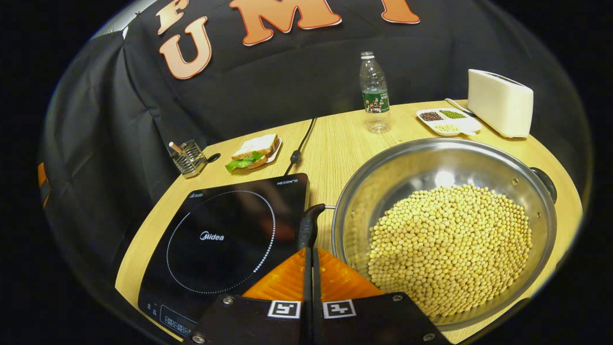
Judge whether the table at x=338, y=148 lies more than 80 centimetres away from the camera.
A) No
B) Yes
A)
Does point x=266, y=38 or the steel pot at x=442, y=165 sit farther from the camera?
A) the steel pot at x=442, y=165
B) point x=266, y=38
B)
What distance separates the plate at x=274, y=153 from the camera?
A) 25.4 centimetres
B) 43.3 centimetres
B)
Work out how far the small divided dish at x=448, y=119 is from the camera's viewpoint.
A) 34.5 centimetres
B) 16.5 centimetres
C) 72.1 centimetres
A)
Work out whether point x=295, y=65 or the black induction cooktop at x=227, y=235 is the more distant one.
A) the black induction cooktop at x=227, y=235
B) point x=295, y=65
B)
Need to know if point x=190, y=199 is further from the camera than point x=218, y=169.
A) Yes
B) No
B)
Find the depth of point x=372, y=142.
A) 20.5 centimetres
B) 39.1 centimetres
B)
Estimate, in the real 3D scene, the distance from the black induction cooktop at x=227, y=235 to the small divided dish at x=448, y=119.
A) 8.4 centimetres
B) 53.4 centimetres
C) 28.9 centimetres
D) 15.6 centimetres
B)
